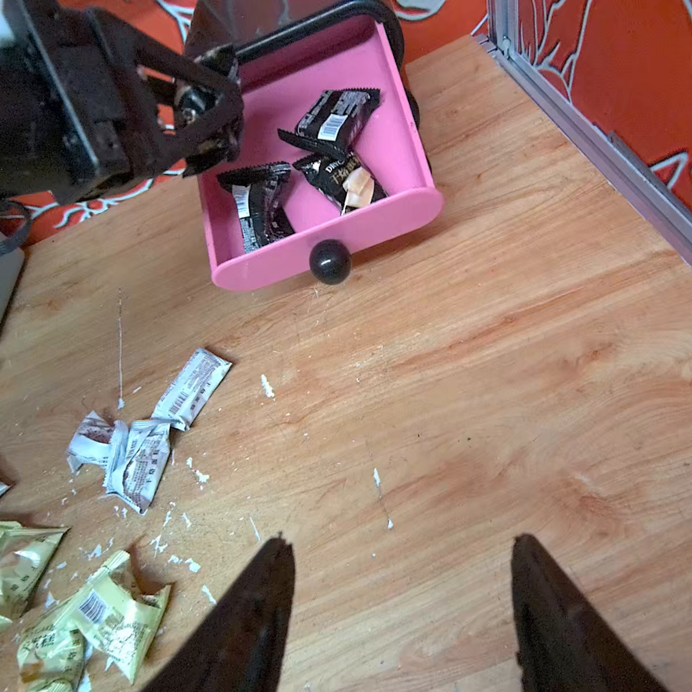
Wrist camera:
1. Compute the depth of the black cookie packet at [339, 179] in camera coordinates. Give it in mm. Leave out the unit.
282
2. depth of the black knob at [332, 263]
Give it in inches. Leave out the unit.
10.7
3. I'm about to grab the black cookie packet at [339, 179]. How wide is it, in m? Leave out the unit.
0.036
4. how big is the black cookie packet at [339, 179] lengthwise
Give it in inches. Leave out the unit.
2.2
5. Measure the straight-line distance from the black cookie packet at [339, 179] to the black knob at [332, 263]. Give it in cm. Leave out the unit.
6.0
